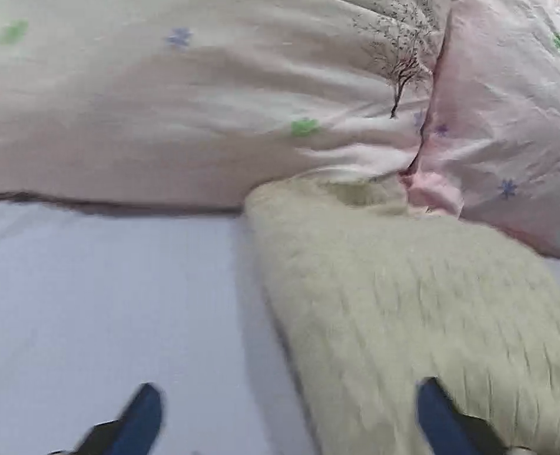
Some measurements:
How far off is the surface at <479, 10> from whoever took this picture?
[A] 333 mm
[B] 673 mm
A
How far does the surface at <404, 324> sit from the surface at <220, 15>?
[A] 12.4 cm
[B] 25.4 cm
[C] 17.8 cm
B
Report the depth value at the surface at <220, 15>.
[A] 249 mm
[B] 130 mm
A
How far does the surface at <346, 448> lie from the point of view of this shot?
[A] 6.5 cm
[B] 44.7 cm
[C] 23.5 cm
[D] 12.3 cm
D
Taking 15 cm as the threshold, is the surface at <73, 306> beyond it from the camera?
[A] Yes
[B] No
A
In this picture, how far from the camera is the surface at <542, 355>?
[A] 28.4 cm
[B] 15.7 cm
B
